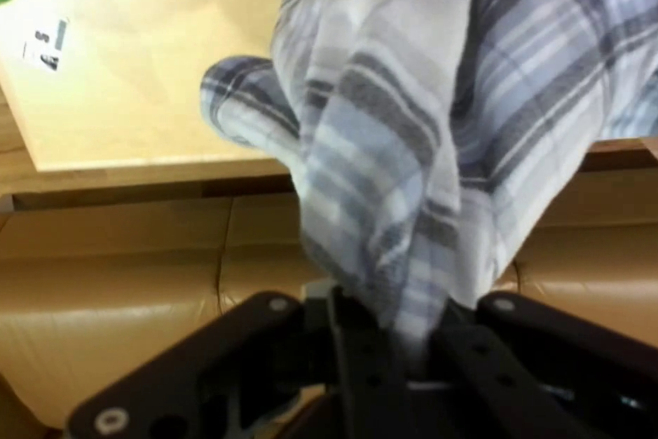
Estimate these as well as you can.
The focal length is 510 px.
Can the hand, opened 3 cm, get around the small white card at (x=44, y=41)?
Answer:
no
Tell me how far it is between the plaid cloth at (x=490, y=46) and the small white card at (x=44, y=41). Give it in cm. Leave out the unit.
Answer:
71.3
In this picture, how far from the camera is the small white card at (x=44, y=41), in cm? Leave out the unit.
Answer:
72.5
